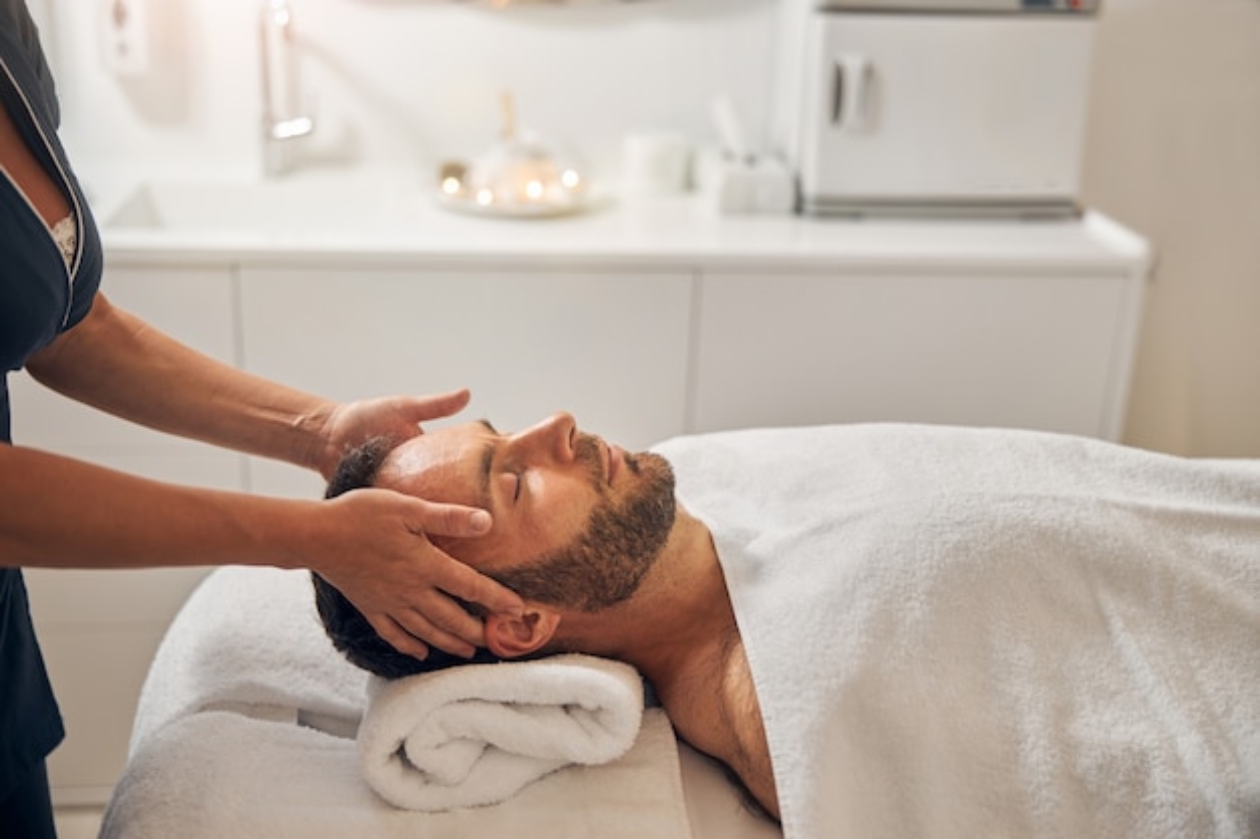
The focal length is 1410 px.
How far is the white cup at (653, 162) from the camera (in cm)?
266.0
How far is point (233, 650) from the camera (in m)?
1.452
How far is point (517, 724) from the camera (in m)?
1.226
